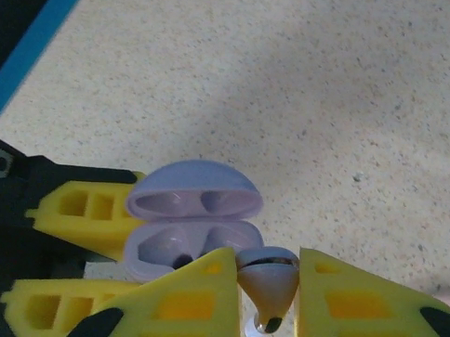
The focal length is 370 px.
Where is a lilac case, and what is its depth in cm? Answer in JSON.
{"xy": [192, 202], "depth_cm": 12.6}
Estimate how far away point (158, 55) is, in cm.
43.2
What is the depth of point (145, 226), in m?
0.126
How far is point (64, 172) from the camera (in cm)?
14.0
